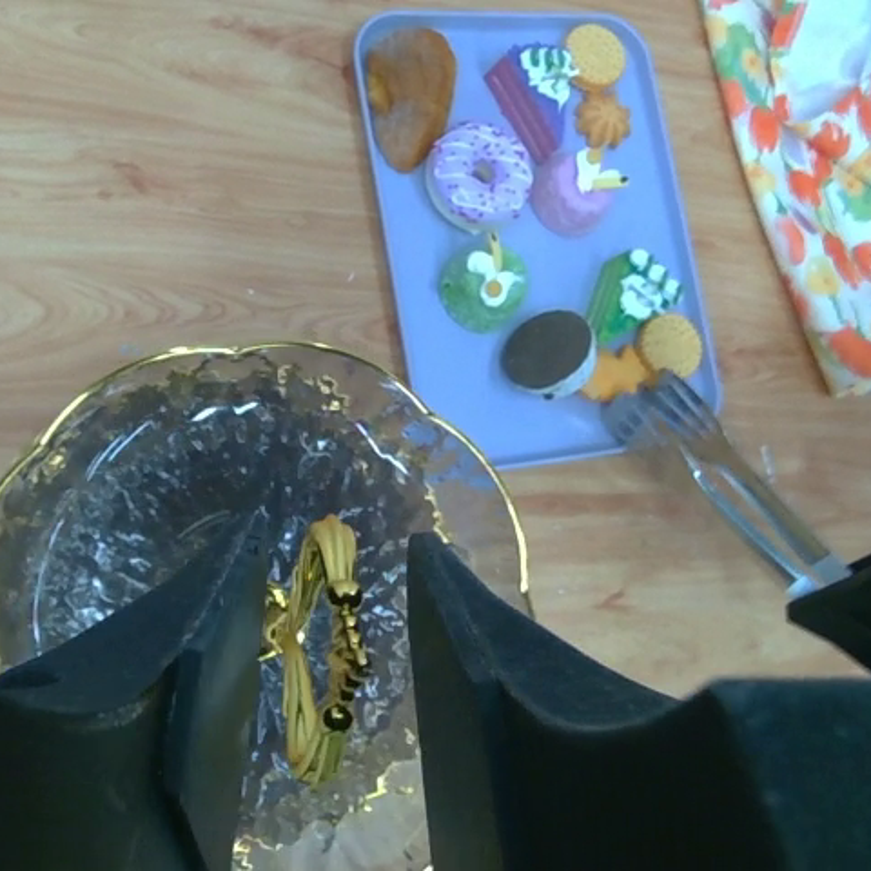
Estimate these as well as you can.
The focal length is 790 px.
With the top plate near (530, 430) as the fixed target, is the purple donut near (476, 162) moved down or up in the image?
Down.
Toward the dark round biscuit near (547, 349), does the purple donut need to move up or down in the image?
Down.
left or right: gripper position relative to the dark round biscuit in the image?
Left.
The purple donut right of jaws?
Yes.
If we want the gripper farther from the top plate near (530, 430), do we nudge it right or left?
Left.
